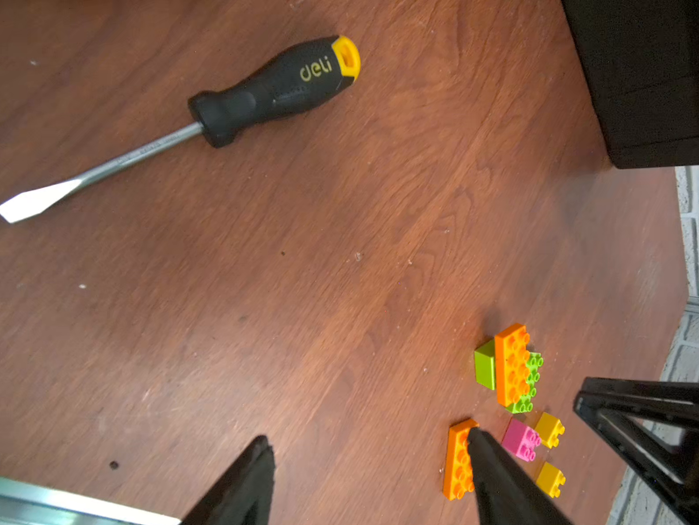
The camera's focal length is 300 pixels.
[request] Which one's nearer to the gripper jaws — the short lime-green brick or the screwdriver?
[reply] The screwdriver
